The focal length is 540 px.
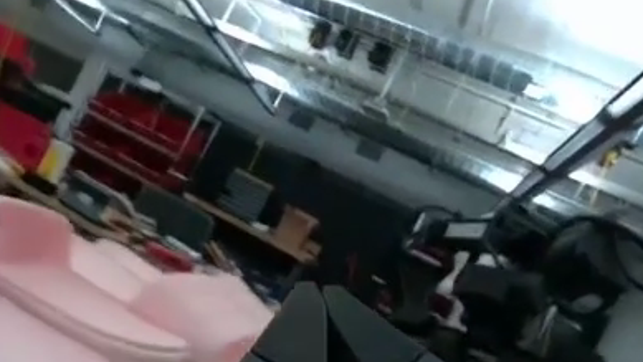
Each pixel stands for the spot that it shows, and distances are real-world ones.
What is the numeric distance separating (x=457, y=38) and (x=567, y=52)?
691 mm

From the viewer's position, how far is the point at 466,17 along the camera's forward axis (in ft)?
12.370

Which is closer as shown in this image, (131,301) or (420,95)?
(131,301)

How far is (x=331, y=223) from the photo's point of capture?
4.709m

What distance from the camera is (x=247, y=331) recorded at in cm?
38.8

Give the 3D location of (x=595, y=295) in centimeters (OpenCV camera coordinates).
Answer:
(24.6, 10.4, 49.9)

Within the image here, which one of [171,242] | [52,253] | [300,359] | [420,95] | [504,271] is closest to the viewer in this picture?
[300,359]

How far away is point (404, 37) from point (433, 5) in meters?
0.285

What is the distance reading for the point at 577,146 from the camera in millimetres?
3456

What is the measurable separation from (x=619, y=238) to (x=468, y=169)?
14.350 ft

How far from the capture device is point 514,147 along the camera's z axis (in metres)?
4.489

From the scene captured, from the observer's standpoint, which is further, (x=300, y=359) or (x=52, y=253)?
(x=52, y=253)

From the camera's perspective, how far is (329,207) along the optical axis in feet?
15.535

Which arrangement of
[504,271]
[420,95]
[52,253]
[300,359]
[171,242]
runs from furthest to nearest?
[420,95] → [171,242] → [504,271] → [52,253] → [300,359]

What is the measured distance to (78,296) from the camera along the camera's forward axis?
34.2 cm

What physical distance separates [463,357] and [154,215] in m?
2.747

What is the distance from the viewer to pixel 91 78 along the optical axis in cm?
483.7

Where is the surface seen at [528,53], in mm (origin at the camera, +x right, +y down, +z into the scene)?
(1366, -841, 3780)

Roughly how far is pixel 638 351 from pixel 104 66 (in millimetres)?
5151

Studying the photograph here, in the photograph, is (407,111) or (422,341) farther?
(407,111)

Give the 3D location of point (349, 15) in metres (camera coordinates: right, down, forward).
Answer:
(0.192, -1.200, 4.043)

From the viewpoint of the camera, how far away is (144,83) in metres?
4.858

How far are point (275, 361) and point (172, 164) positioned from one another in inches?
191.68
